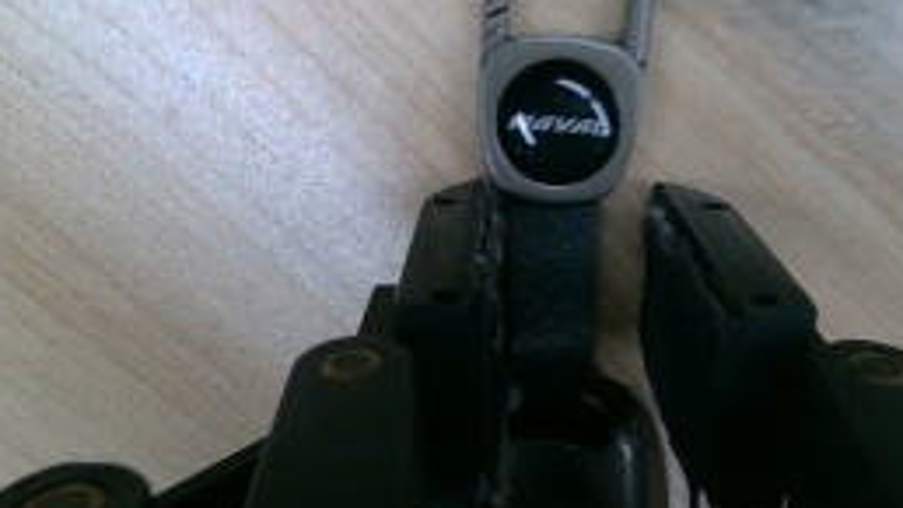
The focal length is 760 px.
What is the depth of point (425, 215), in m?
0.09
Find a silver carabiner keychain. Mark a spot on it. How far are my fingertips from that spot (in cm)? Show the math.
Where the fingertips would meet: pixel (569, 264), depth ≈ 11.2 cm
Silver carabiner keychain: pixel (558, 82), depth ≈ 8.3 cm
Forward = object depth - fingertip depth = 8.3 - 11.2 = -2.9 cm
Right of the fingertips ≈ -0.4 cm
Down from the fingertips ≈ -2.1 cm
Total distance = √(forward² + right² + down²) = √((-2.9)² + (-0.4)² + (-2.1)²) = 3.6 cm
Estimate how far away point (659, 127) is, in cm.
10.4
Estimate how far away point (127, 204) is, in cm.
10.9
